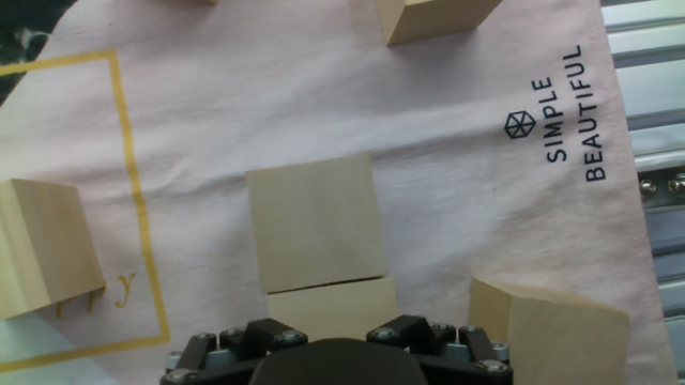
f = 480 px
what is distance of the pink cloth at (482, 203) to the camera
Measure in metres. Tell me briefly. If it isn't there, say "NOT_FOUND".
It's roughly 0.291 meters from the lens.
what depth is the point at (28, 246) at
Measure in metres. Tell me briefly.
Maybe 0.219 meters.
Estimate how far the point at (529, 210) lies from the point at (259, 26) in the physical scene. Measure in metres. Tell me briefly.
Somewhere around 0.195 meters.
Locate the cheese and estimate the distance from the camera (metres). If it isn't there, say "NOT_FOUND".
NOT_FOUND
